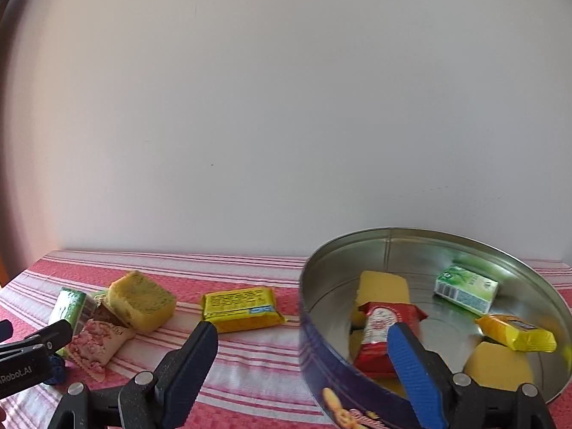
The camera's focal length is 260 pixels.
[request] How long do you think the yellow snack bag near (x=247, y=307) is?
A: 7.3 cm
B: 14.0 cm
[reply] A: 7.3 cm
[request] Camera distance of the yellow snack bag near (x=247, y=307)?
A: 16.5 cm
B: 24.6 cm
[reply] B: 24.6 cm
